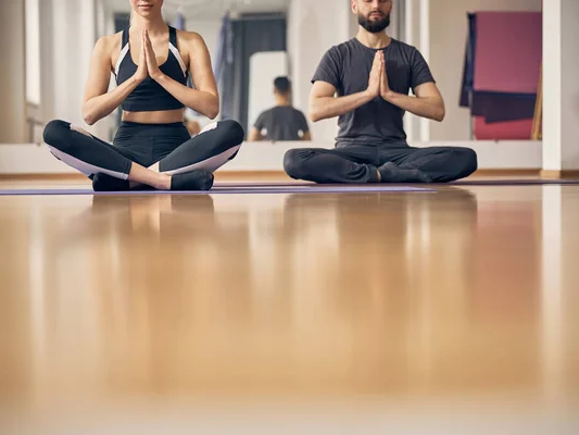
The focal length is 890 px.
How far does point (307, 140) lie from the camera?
6273 millimetres

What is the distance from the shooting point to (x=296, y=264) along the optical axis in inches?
32.8

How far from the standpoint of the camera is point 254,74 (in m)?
6.09

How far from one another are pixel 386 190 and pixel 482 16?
4.02 metres

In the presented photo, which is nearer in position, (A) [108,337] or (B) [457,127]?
(A) [108,337]

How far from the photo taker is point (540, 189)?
3.08 metres

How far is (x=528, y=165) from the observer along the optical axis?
656cm

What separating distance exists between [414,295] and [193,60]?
261 cm

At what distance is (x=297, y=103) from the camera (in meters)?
6.08

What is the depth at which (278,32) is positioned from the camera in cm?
600

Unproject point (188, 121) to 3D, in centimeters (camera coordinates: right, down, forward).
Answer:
(-63, -60, 554)

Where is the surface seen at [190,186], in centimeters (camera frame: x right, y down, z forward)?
(-32, -10, 290)

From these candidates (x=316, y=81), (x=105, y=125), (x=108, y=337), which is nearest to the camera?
(x=108, y=337)

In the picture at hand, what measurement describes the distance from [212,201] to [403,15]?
432 centimetres

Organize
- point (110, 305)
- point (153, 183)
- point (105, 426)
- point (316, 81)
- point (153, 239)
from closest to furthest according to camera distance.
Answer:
point (105, 426)
point (110, 305)
point (153, 239)
point (153, 183)
point (316, 81)

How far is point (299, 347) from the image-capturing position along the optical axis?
45cm

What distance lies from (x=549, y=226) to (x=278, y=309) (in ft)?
2.85

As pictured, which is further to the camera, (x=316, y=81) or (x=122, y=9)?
(x=122, y=9)

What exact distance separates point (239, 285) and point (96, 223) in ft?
2.80

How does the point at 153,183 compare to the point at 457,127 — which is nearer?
the point at 153,183

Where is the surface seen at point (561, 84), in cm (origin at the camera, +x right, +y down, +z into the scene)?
(162, -79, 531)

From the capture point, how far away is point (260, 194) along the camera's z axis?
2884mm

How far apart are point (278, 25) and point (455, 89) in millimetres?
1349
